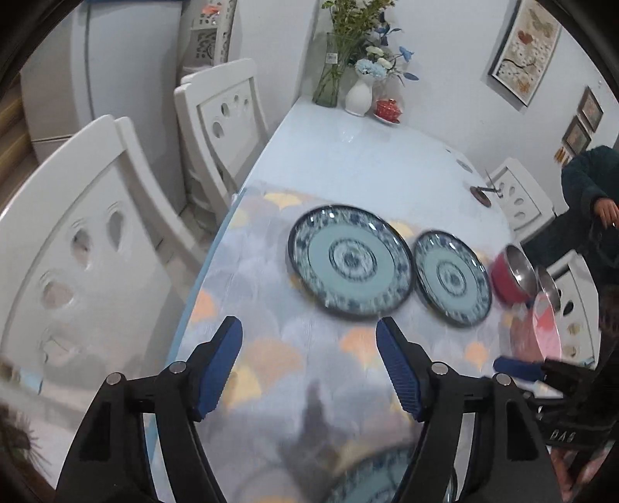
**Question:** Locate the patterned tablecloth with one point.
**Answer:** <271, 271>

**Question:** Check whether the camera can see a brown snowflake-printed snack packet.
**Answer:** No

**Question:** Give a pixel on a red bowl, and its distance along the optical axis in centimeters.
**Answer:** <510, 277>, 29 cm

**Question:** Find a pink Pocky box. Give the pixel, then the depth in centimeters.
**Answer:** The camera can't see the pink Pocky box from here.

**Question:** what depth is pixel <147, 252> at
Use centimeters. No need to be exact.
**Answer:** Pixel <147, 252> appears at a camera distance of 28 cm.

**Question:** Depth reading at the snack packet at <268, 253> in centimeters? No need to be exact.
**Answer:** I don't see a snack packet.

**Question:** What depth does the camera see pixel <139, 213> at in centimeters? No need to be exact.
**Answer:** Pixel <139, 213> sits 26 cm from the camera.

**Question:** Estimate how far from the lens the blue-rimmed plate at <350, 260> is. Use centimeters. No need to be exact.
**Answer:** The range from the camera to the blue-rimmed plate at <350, 260> is 29 cm.

